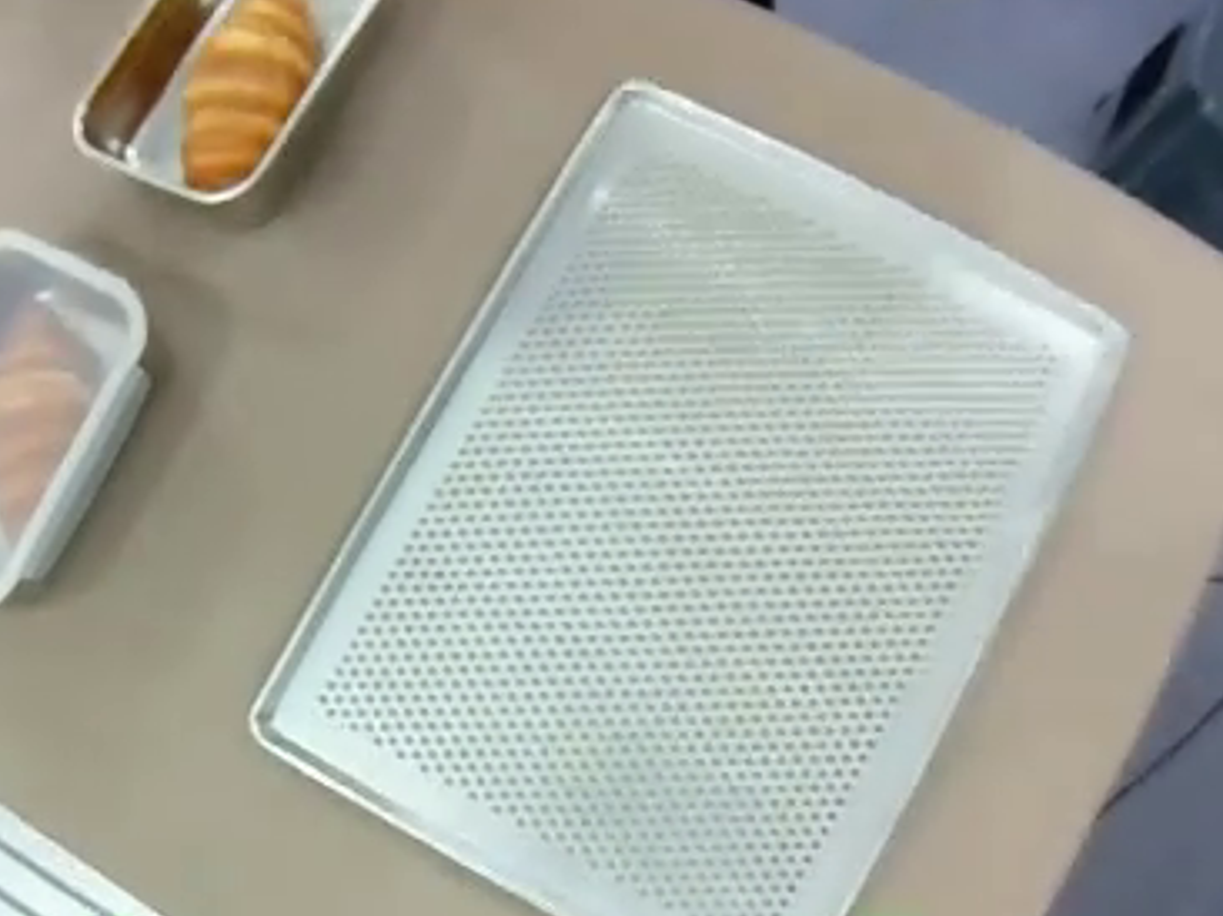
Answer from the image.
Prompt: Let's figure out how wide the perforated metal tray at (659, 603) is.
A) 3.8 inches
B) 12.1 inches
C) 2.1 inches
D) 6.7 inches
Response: B

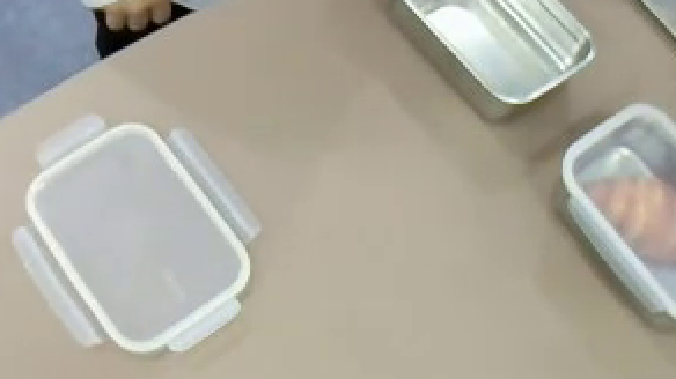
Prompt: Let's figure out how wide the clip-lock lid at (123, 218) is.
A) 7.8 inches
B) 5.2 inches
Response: B

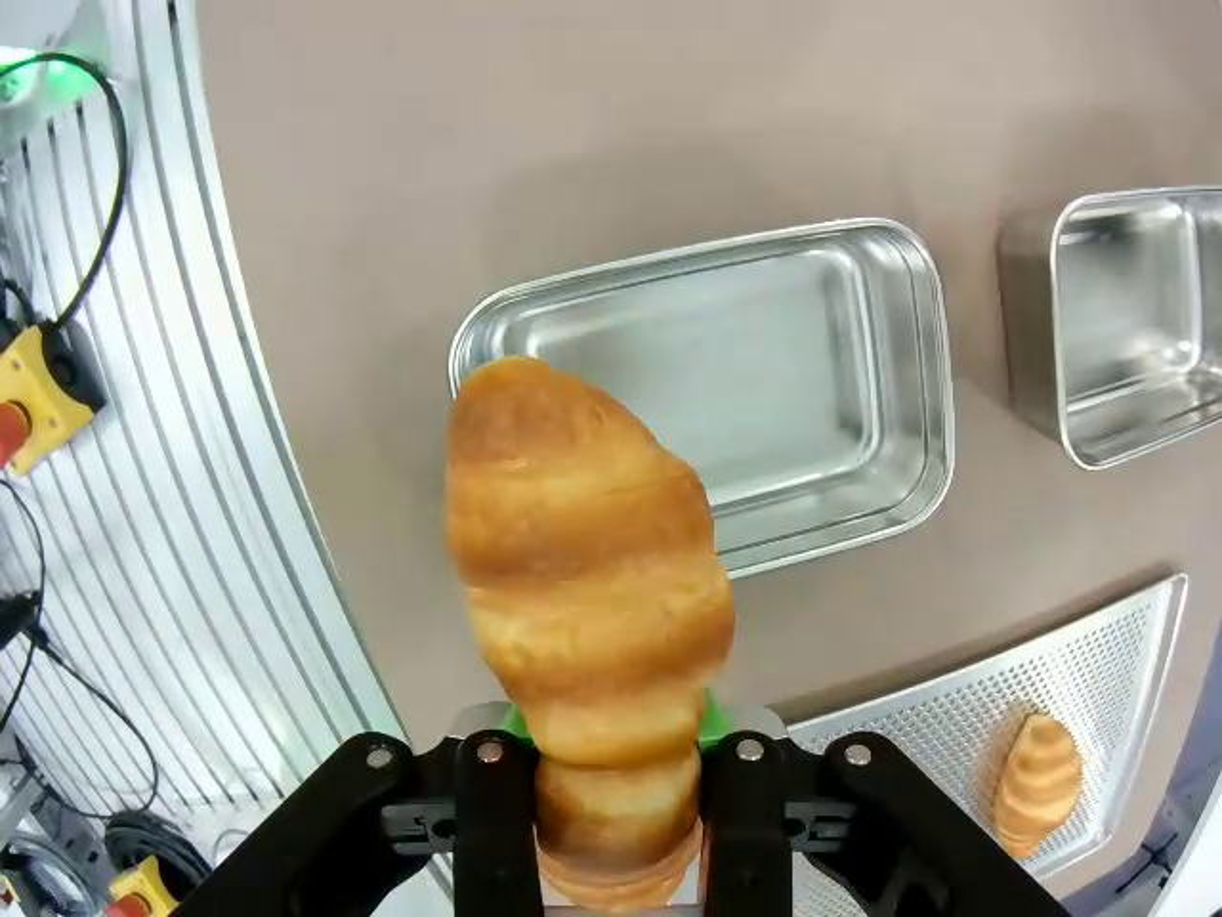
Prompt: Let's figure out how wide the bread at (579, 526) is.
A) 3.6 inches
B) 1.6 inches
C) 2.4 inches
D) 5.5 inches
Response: B

